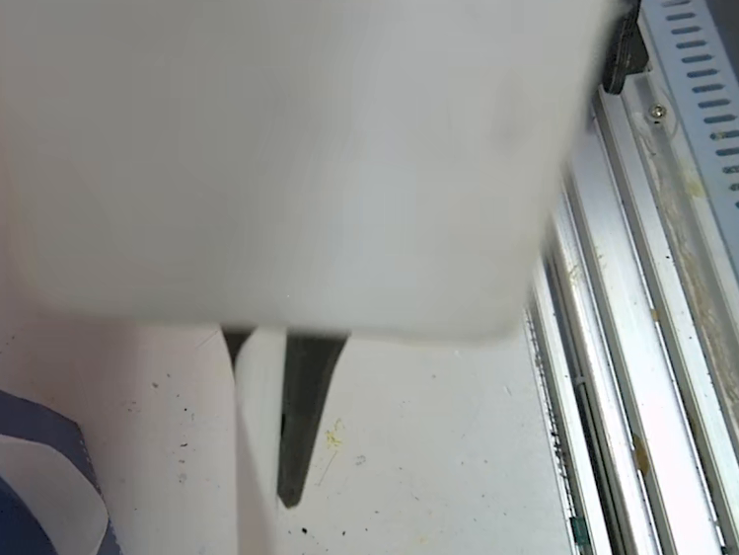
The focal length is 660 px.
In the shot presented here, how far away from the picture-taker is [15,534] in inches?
9.33

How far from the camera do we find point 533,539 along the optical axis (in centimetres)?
35.9

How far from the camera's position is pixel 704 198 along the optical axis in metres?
0.43

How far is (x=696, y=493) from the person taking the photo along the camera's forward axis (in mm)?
368

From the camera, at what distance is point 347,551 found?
0.35 metres

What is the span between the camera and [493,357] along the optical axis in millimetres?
394

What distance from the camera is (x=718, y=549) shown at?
1.174 ft

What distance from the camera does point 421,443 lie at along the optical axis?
37.6cm
